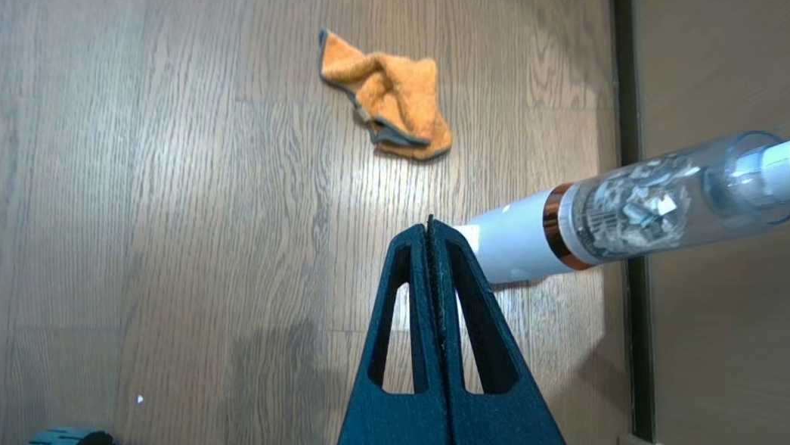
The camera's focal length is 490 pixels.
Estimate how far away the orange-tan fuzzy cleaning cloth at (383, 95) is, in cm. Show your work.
Real size ≈ 10.5 cm
Edge pixels: (372, 140), (394, 56)
Size in the image = sqrt((394 - 372)^2 + (140 - 56)^2) = 87 px
Distance from the camera = focal length * real size / size in the image = 490 * 10.5 / 87 = 59.1 cm
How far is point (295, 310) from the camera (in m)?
0.594
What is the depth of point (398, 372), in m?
0.586
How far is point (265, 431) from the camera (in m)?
0.574
